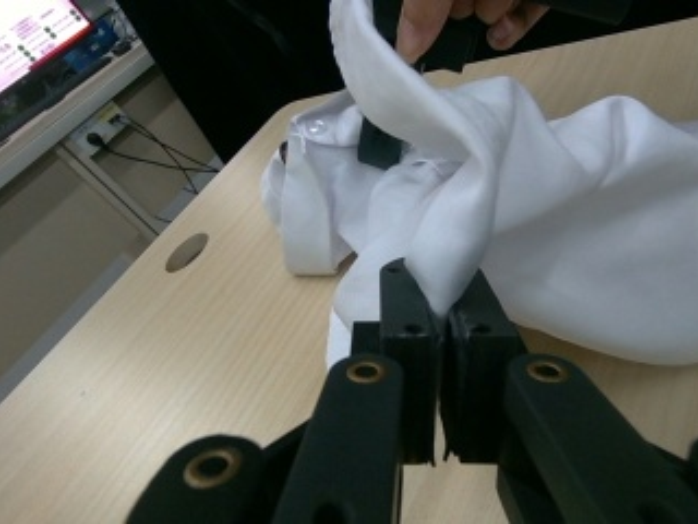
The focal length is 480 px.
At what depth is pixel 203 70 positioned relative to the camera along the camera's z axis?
4.493ft

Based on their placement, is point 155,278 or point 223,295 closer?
point 223,295

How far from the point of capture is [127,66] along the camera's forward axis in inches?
60.06

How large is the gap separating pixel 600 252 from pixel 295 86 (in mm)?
1401

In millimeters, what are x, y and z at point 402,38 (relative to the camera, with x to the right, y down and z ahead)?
(24, -98, 206)

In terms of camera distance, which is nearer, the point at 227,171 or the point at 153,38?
the point at 227,171

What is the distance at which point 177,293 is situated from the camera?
409 mm

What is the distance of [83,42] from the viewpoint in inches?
70.02

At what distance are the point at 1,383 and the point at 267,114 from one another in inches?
42.68

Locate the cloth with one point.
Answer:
[627,219]

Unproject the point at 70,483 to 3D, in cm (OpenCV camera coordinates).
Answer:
(-17.3, 13.8, 30.8)

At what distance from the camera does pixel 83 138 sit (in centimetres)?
148.0

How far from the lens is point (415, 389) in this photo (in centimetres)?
7.7

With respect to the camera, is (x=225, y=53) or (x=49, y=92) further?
(x=49, y=92)

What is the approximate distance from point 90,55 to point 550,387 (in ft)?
6.98

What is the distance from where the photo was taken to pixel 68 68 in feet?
5.78

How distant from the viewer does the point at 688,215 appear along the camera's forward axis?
123 millimetres

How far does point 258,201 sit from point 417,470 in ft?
1.03
